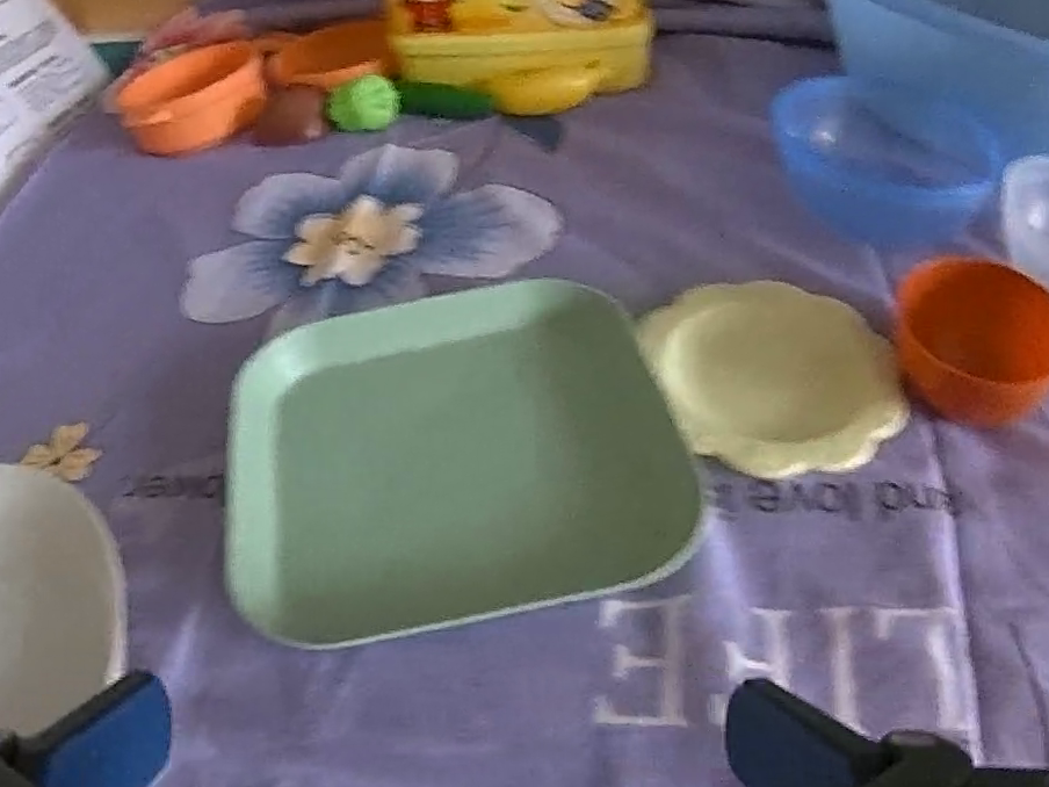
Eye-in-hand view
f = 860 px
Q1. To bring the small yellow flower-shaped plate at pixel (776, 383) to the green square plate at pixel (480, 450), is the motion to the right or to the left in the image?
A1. left

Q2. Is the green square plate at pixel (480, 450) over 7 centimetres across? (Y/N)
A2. Y

